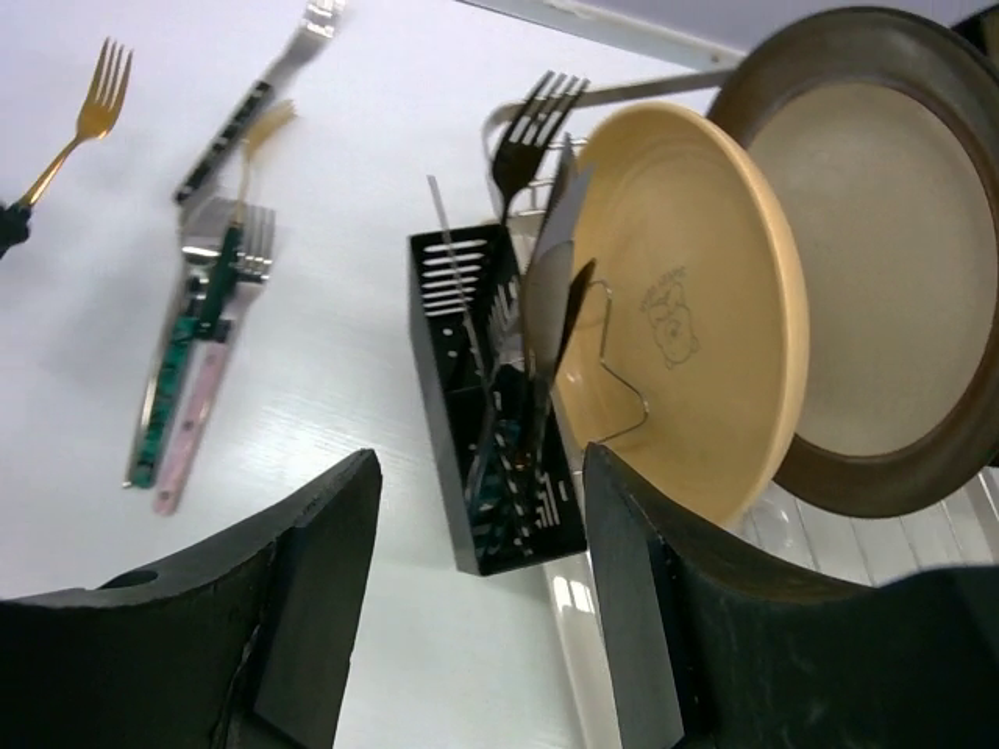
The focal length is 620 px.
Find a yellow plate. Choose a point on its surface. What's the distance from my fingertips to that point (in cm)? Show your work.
Where the fingertips would meet: pixel (480, 458), depth ≈ 14.9 cm
Yellow plate: pixel (684, 230), depth ≈ 28.2 cm
Forward = object depth - fingertip depth = 28.2 - 14.9 = 13.3 cm
Right of the fingertips ≈ 8.9 cm
Down from the fingertips ≈ -8.7 cm
Straight-line distance = √(forward² + right² + down²) = √(13.3² + 8.9² + (-8.7)²) = 18.2 cm
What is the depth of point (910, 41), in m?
0.22
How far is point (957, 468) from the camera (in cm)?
22.7
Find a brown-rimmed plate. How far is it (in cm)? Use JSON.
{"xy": [865, 108], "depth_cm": 25.2}
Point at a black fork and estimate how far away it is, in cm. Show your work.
Pixel: (522, 149)
Opposite edges: (507, 130), (545, 152)
Size in the image = √((545 - 507)² + (152 - 130)²) = 44 px
Real size ≈ 1.9 cm
Depth = focal length · real size / size in the image = 620 · 1.9 / 44 = 26.8 cm
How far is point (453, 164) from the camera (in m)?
0.47
